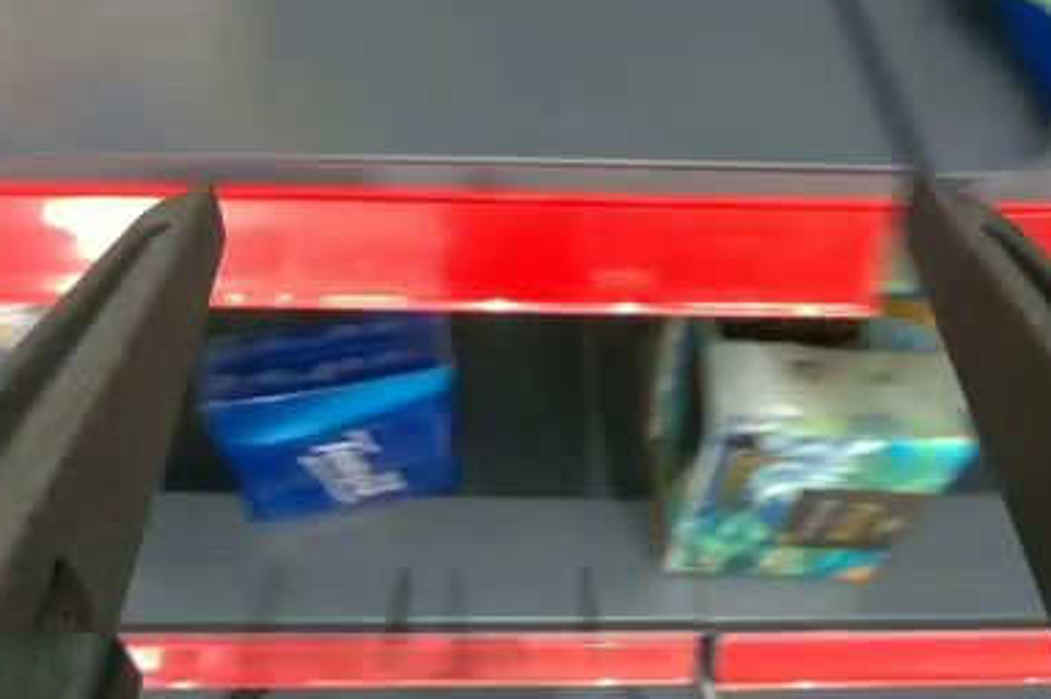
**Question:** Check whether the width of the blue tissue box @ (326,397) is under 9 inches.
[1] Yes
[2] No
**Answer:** [1] Yes

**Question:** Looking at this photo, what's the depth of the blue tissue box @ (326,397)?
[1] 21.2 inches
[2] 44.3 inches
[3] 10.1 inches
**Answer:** [1] 21.2 inches

